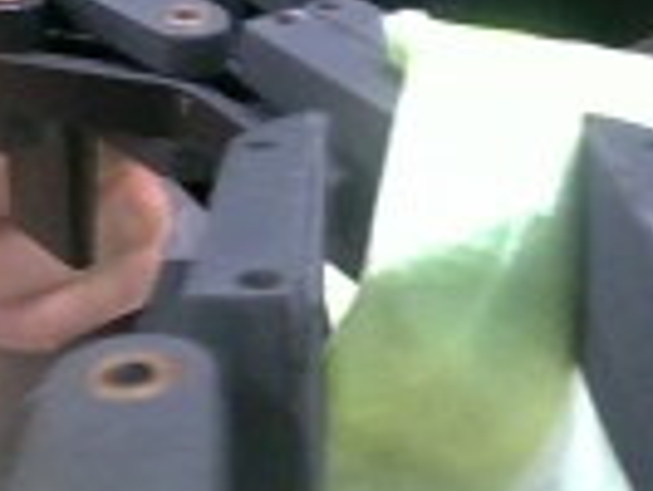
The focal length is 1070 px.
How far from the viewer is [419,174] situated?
9.0 cm

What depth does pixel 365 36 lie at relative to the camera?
0.403 ft

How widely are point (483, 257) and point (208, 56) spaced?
0.046m

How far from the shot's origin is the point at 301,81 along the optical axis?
0.114 m

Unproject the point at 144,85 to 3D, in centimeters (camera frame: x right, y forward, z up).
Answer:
(-2.0, 12.0, 1.8)

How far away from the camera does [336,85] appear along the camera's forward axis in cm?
10.7

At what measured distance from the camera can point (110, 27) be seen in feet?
0.398

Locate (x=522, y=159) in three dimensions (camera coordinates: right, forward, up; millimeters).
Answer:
(16, 88, 7)

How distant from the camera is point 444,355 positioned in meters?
0.094

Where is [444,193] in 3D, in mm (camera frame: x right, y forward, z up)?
(10, 89, 4)

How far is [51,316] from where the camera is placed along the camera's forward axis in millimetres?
196

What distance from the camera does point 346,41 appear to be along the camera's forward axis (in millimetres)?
120

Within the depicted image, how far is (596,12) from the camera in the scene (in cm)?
170.4
